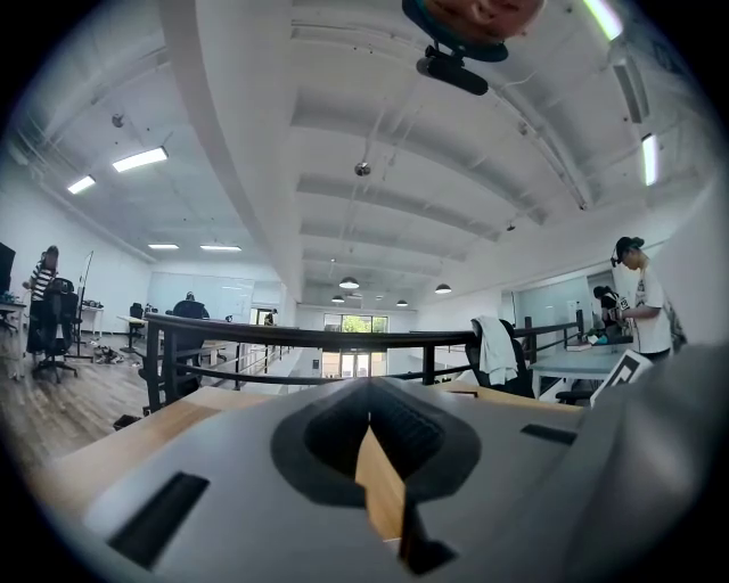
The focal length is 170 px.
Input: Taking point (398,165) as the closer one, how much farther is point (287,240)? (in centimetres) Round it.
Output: Point (287,240) is farther by 74 cm.
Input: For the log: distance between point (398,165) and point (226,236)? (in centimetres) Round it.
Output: Close to 488 cm.
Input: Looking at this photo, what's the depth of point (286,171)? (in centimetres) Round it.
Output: The depth is 230 cm.
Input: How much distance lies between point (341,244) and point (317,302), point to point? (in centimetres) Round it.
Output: Around 242 cm, point to point.
